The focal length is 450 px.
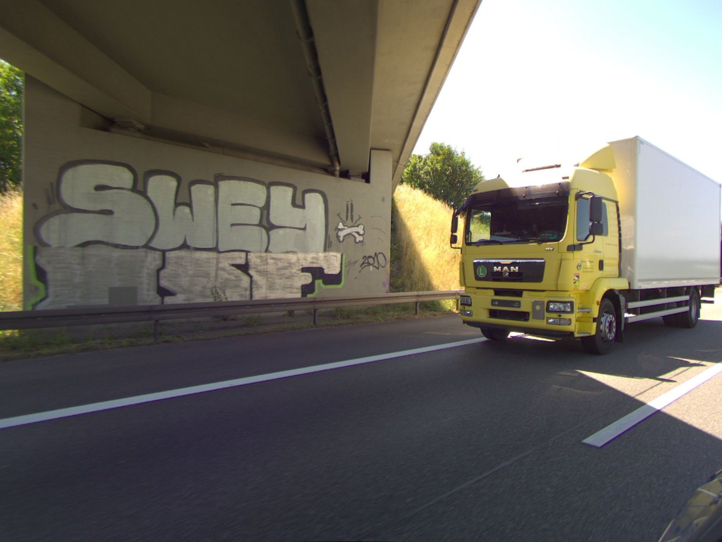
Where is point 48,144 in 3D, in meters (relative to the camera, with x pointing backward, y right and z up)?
(-10.31, -7.31, 2.83)

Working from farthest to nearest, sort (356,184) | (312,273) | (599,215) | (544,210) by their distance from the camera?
(356,184) → (312,273) → (544,210) → (599,215)

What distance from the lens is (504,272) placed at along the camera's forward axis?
838 cm

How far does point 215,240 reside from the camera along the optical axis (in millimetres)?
13081

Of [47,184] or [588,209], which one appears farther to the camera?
[47,184]

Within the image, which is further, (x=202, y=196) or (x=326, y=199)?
(x=326, y=199)

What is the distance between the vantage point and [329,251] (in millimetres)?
15840

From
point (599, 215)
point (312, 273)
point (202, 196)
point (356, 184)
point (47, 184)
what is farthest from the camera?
point (356, 184)

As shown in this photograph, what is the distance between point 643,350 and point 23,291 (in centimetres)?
1295

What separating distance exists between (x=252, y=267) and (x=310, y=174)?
3741 mm

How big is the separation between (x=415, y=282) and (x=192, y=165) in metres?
10.3

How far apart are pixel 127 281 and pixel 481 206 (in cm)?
900

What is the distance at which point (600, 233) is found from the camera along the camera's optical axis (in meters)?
7.79

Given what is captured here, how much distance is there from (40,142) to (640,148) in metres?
12.9

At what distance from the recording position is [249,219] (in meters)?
13.8

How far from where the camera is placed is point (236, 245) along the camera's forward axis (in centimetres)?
1355

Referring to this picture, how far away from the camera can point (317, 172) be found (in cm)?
1545

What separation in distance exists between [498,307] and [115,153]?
990cm

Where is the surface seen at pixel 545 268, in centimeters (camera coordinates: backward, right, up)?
(-763, 312, 3)

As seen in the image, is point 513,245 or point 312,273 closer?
point 513,245

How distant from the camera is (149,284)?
39.0ft

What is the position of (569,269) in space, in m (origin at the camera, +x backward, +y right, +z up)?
(-7.39, 3.40, 0.03)

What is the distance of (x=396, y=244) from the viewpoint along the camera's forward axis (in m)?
23.2
